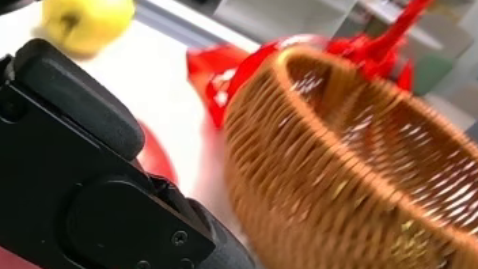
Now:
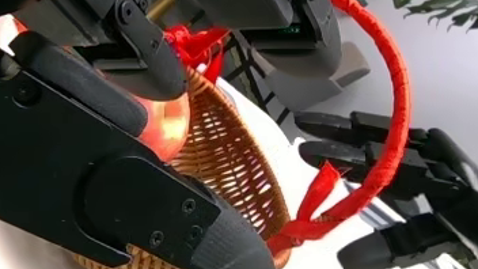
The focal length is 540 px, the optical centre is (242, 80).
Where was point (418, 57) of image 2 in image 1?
out of view
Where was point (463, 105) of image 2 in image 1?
out of view
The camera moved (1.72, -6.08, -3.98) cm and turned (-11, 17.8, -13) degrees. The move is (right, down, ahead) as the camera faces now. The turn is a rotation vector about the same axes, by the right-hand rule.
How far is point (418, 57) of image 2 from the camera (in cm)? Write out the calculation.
Match in image 1: out of view, so can't triangulate
Estimated depth: about 325.3 cm
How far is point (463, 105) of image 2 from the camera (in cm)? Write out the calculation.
Match in image 1: out of view, so can't triangulate
Estimated depth: about 291.6 cm
